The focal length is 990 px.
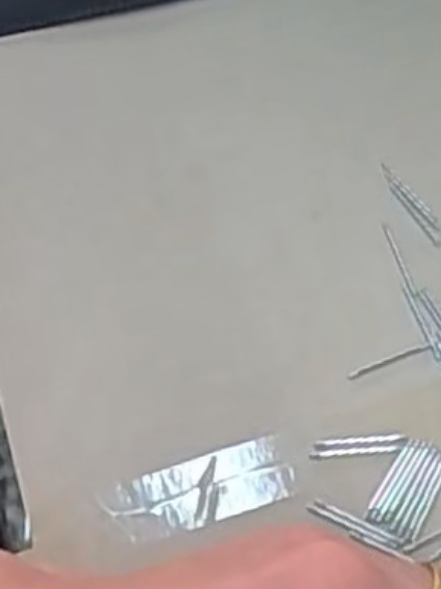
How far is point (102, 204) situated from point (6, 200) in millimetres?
29

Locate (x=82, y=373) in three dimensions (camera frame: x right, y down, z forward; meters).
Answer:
(-0.039, 0.022, 0.288)

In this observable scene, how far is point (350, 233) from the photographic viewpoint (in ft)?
0.968

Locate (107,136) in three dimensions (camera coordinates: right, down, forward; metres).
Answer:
(-0.037, -0.052, 0.320)

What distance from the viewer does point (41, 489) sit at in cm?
27.3

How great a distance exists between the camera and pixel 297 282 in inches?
11.54

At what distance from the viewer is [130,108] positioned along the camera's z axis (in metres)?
0.323

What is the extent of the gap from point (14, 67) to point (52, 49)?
1.4 cm

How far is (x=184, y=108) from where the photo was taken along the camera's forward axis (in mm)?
322

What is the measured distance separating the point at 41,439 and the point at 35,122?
0.104 meters

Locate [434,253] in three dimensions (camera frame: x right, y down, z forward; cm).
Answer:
(6.4, -1.2, 29.1)

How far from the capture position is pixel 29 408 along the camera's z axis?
28.4 cm

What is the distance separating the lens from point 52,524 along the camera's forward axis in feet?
0.880

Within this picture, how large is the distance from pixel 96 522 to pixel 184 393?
0.041 metres

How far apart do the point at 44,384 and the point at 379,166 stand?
0.393 ft

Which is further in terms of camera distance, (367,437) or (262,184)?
(262,184)

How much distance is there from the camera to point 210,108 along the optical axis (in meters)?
0.322

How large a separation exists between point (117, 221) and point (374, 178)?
0.082 m

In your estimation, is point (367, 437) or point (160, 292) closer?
point (367, 437)

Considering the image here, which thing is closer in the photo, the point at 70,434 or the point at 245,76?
the point at 70,434

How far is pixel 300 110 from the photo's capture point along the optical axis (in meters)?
0.315
